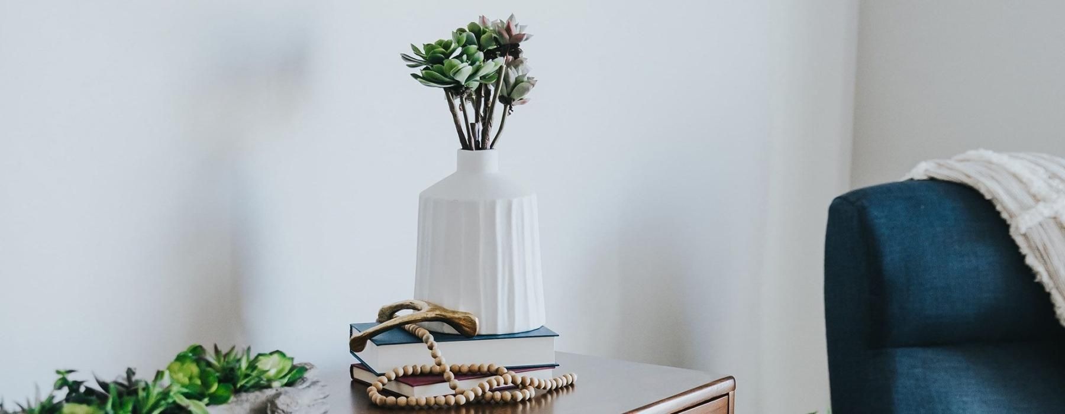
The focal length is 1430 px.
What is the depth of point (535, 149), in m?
2.075
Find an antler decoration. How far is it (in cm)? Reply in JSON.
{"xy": [415, 317], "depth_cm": 161.8}
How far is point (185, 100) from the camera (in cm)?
160.9
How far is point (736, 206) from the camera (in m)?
2.625
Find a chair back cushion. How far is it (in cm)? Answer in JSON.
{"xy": [930, 268], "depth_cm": 199.9}
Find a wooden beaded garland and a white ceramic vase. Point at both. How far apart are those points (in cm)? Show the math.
Wooden beaded garland: pixel (452, 383), depth ≈ 157.3 cm
White ceramic vase: pixel (480, 248), depth ≈ 165.3 cm
Gap across the image ≈ 14.9 cm
Depth gap = 165.3 - 157.3 = 8.0 cm
Distance = √(gap across the image² + depth gap²) = √(14.9² + 8.0²) = 16.9 cm
